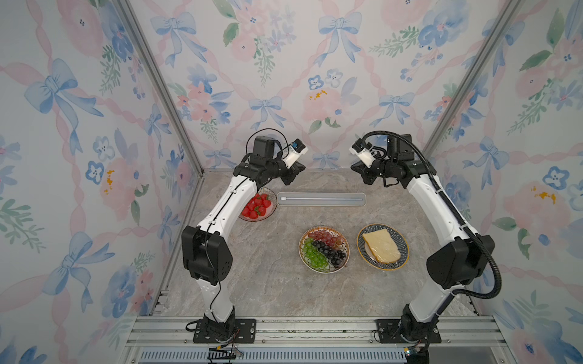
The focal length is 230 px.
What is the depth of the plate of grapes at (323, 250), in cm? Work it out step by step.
Endpoints: (323, 226), (323, 274)
True span: about 19.7 cm
Span in the image = 274 - 226 = 48 px
Distance from the camera = focal length * true span / span in the image = 230 * 19.7 / 48 = 94.4 cm
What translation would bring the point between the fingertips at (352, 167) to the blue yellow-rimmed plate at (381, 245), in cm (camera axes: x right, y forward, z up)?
14.1, 8.4, -30.6
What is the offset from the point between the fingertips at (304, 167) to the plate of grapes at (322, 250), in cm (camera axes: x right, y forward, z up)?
7.5, 7.1, -31.7
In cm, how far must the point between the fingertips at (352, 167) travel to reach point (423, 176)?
29.5
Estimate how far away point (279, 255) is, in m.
0.928
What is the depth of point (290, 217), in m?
1.049
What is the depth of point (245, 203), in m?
0.586
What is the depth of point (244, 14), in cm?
74.3
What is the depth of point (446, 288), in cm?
51.8
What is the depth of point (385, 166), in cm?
68.8
